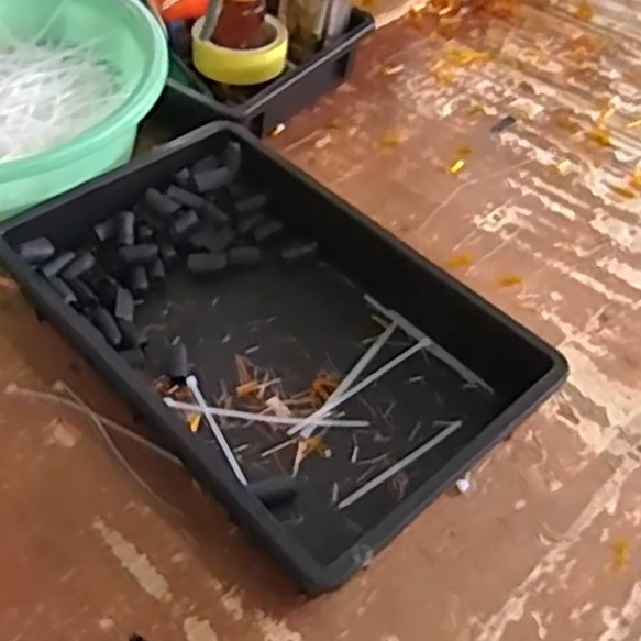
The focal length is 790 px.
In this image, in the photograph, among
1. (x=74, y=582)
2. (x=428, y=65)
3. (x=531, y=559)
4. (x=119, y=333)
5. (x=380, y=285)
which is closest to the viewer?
(x=74, y=582)

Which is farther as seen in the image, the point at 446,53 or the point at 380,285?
the point at 446,53

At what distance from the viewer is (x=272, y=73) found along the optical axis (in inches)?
31.36

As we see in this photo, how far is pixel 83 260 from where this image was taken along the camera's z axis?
1.998ft

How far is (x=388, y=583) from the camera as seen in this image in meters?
0.499

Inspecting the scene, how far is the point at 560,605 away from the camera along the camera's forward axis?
0.504 m

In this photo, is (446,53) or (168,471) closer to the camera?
(168,471)

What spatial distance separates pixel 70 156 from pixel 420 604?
1.292 ft

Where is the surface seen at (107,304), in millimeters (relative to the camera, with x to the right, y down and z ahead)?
(-165, -12, 596)

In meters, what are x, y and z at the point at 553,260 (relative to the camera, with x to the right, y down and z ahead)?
(0.204, -0.053, 0.719)

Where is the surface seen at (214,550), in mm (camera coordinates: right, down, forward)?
(-69, 148, 499)

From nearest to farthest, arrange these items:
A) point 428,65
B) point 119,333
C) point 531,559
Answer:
point 531,559 → point 119,333 → point 428,65

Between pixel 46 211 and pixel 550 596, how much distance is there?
0.456 metres

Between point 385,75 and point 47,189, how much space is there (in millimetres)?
442

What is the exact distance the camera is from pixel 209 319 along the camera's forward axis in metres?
0.624

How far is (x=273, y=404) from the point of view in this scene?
57.5 centimetres

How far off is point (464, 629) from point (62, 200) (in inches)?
16.95

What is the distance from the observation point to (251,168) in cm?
68.3

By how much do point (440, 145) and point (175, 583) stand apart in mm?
524

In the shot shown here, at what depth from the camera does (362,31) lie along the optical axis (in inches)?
32.82

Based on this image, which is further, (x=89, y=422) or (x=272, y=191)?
(x=272, y=191)

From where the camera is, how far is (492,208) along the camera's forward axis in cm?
76.0

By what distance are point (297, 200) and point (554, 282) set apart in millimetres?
232
